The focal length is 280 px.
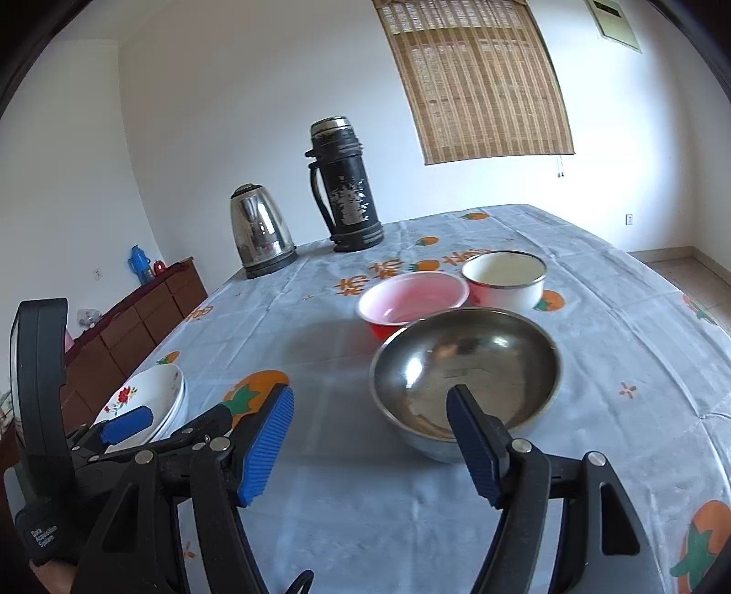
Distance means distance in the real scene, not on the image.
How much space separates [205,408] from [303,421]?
143 mm

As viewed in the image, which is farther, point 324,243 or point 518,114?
point 518,114

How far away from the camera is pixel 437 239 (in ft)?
1.955

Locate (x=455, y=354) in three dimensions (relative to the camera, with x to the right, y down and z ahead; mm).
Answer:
(68, 31, 212)

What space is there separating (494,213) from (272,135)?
172.4cm

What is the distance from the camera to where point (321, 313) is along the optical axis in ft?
1.380

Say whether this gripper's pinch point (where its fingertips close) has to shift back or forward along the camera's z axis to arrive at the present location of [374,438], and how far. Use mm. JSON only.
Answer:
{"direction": "forward", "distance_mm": 78}

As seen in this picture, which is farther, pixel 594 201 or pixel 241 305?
pixel 594 201

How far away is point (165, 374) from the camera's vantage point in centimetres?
30.2

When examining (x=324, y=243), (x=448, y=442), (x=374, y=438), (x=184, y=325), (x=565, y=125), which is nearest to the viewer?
(x=448, y=442)

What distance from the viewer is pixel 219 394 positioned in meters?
0.302

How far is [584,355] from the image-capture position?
8.22 inches

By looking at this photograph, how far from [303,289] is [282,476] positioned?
0.389 meters

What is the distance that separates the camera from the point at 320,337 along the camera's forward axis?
0.359 m

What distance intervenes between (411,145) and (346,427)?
6.146ft

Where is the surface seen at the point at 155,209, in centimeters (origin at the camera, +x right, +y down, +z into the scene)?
(-207.7, -102.7, 201.5)

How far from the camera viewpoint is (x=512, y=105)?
52.97 inches

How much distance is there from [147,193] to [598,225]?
4074 mm

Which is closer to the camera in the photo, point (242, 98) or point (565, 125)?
point (565, 125)

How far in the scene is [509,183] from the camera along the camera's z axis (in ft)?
5.364

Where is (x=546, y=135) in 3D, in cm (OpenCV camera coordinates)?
(127.2, -127.8, 139.3)

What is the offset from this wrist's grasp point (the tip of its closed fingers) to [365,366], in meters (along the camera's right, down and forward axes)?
(-0.004, 0.017, 0.159)

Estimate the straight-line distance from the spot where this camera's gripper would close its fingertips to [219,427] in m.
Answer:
0.098

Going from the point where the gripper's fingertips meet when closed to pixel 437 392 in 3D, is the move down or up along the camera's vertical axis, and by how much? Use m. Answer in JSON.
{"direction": "down", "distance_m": 0.022}

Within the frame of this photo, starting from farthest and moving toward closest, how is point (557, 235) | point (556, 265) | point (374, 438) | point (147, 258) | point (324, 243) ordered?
point (147, 258) > point (324, 243) > point (557, 235) > point (556, 265) > point (374, 438)

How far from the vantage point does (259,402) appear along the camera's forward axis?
275mm

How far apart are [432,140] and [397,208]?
555 mm
